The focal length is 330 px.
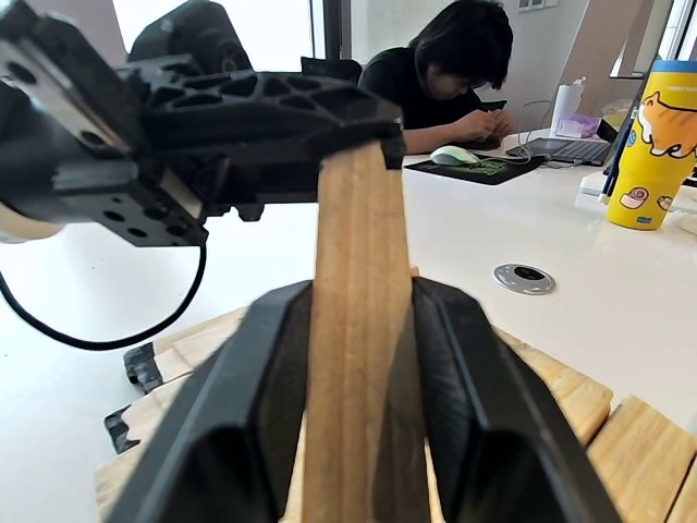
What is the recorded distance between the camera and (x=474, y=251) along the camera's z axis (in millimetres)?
403

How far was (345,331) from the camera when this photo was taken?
8.6cm

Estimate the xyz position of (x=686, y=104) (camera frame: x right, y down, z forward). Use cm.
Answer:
(39.3, -20.5, 37.8)

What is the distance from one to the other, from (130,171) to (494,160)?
0.949 meters

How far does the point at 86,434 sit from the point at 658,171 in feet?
2.088

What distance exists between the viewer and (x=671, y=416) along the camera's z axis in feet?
0.653

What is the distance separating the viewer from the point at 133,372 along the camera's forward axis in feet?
0.728

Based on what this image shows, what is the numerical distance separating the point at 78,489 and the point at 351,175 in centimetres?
20.4

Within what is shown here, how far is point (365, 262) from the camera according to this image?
0.095 meters

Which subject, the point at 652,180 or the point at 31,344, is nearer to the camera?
the point at 31,344

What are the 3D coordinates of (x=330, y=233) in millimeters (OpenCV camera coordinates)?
(-7, -13, 100)

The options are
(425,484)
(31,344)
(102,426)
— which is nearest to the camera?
(425,484)

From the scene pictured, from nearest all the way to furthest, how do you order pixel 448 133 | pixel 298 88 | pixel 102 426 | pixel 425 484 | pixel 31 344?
1. pixel 425 484
2. pixel 298 88
3. pixel 102 426
4. pixel 31 344
5. pixel 448 133

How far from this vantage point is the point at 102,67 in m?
0.085

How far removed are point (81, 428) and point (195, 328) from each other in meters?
0.085

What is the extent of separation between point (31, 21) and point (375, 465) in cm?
12.2

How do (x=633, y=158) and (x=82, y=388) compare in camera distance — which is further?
(x=633, y=158)

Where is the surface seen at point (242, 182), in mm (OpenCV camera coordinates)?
(-46, -40, 137)

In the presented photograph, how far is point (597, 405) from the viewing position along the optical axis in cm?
17.7

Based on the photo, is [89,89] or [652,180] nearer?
[89,89]

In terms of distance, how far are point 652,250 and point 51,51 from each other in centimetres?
54.8

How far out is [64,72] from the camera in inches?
2.96

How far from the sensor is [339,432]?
76 millimetres
